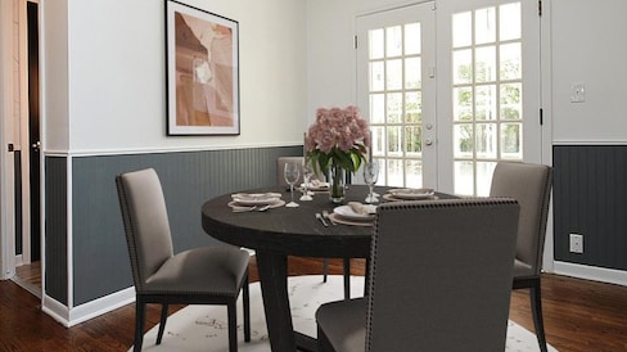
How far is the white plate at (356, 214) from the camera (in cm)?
137.4
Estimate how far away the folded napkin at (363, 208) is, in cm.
148.7
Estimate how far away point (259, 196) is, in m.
1.875
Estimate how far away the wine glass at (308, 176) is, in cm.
200.8
